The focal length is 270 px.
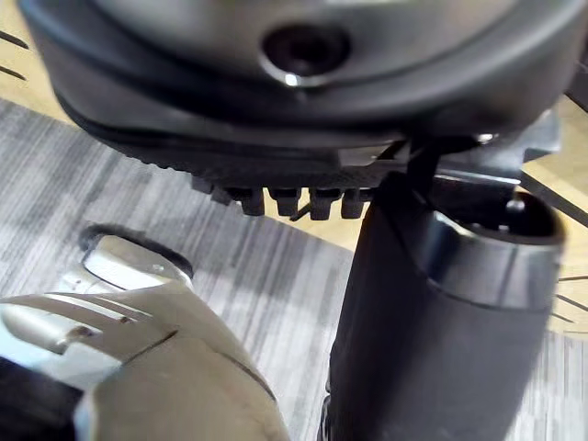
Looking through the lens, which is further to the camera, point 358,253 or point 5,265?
point 5,265

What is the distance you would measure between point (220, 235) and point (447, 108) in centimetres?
58.9

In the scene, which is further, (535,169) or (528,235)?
(535,169)

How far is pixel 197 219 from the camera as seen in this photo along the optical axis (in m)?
0.578

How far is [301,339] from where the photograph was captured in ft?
2.146

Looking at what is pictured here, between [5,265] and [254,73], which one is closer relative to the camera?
[254,73]

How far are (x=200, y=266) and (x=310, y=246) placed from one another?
0.259 m

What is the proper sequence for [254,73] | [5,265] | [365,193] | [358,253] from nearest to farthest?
[254,73], [358,253], [365,193], [5,265]

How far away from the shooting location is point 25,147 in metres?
0.491

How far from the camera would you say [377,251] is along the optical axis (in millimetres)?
61

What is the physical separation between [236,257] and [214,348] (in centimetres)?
52.4

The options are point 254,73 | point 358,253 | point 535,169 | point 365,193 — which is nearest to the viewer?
point 254,73

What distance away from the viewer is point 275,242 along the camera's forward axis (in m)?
0.644

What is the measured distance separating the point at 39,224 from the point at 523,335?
67.7 centimetres

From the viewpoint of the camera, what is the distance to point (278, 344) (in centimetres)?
63.1

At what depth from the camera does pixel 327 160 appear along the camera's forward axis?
0.213 ft

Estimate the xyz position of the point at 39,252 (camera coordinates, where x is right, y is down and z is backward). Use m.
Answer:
(-0.473, 0.031, -0.480)

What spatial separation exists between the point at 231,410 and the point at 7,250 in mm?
634

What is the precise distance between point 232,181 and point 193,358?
55mm

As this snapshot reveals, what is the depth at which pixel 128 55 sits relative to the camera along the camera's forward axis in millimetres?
41

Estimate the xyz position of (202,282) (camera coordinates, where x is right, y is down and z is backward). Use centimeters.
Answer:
(-21.7, 9.9, -57.0)

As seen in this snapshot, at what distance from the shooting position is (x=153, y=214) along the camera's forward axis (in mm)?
545

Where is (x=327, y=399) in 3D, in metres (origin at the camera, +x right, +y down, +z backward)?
(0.007, 0.053, -0.089)
